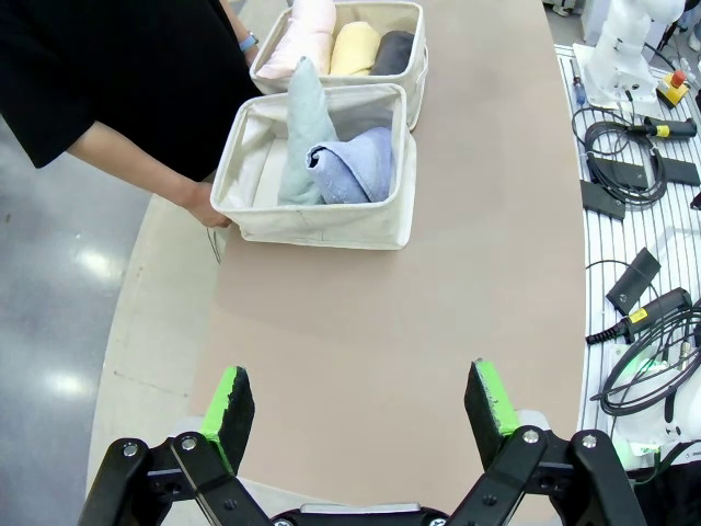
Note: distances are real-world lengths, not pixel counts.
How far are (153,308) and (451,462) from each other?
1.54 m

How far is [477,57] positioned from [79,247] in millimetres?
2159

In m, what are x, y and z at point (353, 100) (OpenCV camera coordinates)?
(0.006, -0.262, 0.587)

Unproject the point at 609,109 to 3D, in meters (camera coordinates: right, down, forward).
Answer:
(0.649, -0.394, 0.785)

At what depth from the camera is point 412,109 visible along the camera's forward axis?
624 mm

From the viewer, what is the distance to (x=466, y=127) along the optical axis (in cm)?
66.3

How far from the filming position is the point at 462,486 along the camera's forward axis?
19.03 inches

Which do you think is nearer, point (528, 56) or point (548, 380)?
point (548, 380)

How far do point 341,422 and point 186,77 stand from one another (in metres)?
0.63

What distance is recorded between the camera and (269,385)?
0.57 metres

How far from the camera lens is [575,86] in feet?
2.67

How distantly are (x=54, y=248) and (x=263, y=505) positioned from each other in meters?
1.88

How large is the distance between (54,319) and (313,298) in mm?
1971

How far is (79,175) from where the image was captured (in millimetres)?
2076

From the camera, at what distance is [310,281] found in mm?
617

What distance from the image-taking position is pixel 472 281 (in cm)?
57.6

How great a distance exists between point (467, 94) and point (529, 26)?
29.7 centimetres

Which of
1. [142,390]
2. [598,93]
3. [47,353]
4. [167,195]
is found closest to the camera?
[167,195]

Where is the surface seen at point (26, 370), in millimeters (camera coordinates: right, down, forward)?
(-1858, 598, 1691)

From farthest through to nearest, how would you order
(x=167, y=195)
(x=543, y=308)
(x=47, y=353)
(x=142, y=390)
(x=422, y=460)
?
1. (x=47, y=353)
2. (x=142, y=390)
3. (x=167, y=195)
4. (x=543, y=308)
5. (x=422, y=460)

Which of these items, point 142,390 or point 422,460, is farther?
point 142,390

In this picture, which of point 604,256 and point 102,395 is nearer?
point 604,256

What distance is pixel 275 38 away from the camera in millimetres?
661
